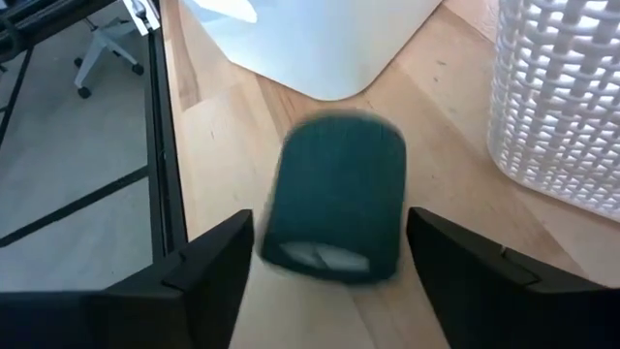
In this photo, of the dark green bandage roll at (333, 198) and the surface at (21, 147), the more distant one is the surface at (21, 147).
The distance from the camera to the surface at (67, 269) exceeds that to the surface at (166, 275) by 48.6 in.
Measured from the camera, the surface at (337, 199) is 4.0 in away.
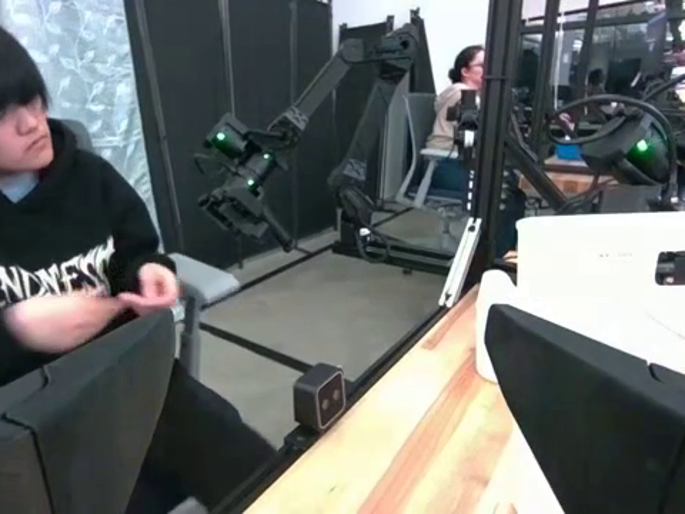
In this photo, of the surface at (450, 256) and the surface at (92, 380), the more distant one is the surface at (450, 256).
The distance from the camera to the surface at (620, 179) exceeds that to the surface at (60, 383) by 18.3 in.
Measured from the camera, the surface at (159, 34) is 85.5 in away.
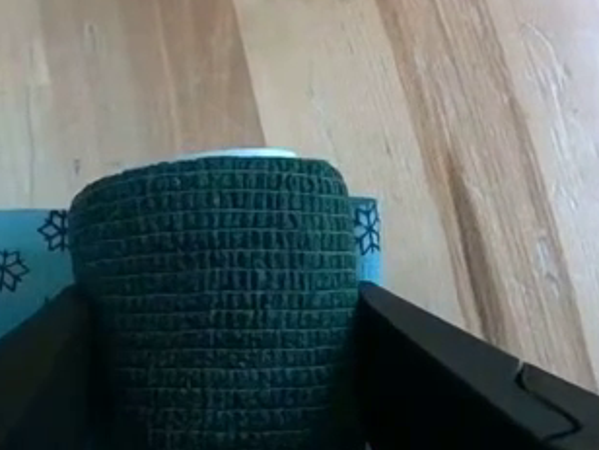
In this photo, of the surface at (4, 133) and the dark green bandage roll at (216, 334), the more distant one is the surface at (4, 133).
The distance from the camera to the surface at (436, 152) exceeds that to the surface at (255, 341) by 2.2 in.
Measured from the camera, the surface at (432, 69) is 5.9 in away.
